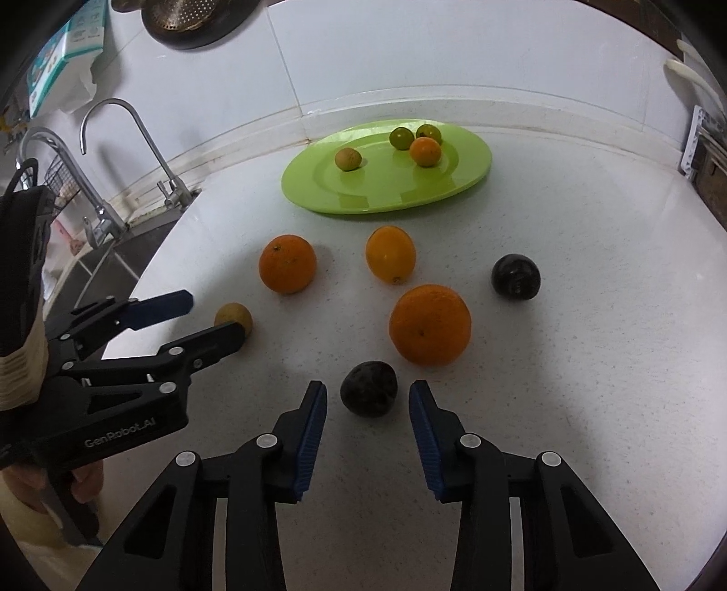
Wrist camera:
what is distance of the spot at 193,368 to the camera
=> 112 millimeters
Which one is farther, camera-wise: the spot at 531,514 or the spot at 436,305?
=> the spot at 436,305
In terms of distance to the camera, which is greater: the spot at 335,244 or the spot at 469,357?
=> the spot at 335,244
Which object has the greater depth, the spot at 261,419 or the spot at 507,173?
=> the spot at 507,173
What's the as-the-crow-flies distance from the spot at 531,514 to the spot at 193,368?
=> 144 millimeters
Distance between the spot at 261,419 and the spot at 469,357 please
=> 121 millimeters
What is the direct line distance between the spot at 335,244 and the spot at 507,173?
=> 188 millimeters
